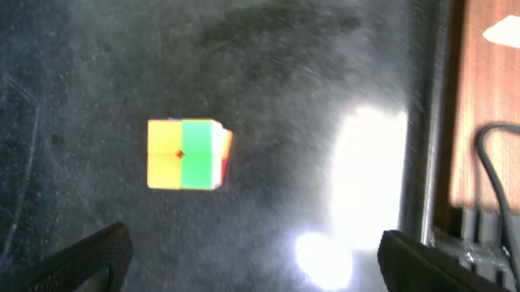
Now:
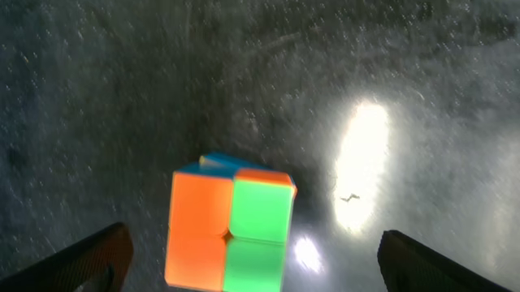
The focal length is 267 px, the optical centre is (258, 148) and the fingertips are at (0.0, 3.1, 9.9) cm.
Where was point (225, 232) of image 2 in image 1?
[178, 151]
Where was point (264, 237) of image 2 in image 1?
[199, 151]
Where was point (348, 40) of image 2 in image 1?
[258, 41]
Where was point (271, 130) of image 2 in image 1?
[216, 103]
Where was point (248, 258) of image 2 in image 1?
[192, 165]
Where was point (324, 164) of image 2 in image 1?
[253, 121]
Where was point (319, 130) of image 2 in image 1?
[246, 99]
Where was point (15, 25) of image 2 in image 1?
[54, 57]
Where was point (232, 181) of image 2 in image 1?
[180, 121]
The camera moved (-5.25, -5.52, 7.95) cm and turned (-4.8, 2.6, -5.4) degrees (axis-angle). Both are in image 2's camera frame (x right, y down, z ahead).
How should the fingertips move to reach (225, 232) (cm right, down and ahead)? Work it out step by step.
Match in image 1: (178, 151)
Lens distortion: small
With the camera's turn undone = (178, 151) rotated by (4.8, -2.6, 5.4) degrees = (165, 120)
Shift in y = 120 - 232 = -112 px
Pixels from centre = 120 - 148 = -28 px
Depth = (focal length * move down - pixels from centre * move ahead) / shift = (267 * (-5.52) - (-28) * 7.95) / (-112) = (-1473.84 - (-222.6)) / (-112) = -1251.24 / (-112) = 11.2 cm
Right of the camera = (x - centre x) * depth / focal length = (225 - 258) * 11.2 / 267 = -1.4 cm
Down from the camera = (y - centre y) * depth / focal length = (232 - 148) * 11.2 / 267 = 3.5 cm
Offset = (right, down, depth) - fingertips = (-1.4, 3.5, 11.2) - (0.0, 3.1, 9.9) = (-1.4, 0.4, 1.3) cm
Between the fingers? maybe
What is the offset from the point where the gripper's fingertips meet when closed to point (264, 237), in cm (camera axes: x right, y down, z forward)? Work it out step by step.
Match in image 1: (199, 151)
Lens distortion: small
With the camera's turn undone = (199, 151) rotated by (4.8, -2.6, 5.4) degrees = (187, 122)
Shift in y = 122 - 237 = -115 px
Pixels from centre = 122 - 148 = -26 px
Depth = (focal length * move down - pixels from centre * move ahead) / shift = (267 * (-5.52) - (-26) * 7.95) / (-115) = (-1473.84 - (-206.7)) / (-115) = -1267.14 / (-115) = 11.0 cm
Right of the camera = (x - centre x) * depth / focal length = (264 - 258) * 11.0 / 267 = 0.2 cm
Down from the camera = (y - centre y) * depth / focal length = (237 - 148) * 11.0 / 267 = 3.7 cm
Offset = (right, down, depth) - fingertips = (0.2, 3.7, 11.0) - (0.0, 3.1, 9.9) = (0.2, 0.6, 1.1) cm
Between the fingers? maybe
